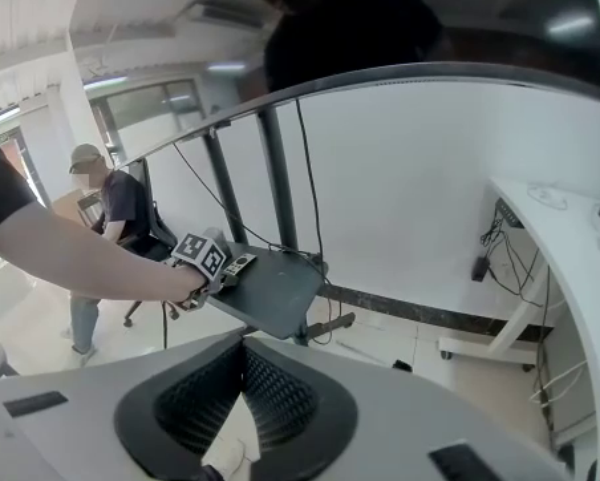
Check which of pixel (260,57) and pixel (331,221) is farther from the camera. Pixel (331,221) is the more distant one.
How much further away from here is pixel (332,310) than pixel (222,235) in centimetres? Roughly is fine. 51 cm more distance.
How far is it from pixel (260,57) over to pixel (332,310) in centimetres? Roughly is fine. It comes to 111 cm.
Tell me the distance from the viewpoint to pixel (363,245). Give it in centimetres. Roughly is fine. 91 cm or so.
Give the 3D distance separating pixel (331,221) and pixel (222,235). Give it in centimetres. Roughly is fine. That's roughly 50 cm.
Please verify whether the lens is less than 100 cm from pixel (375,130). yes
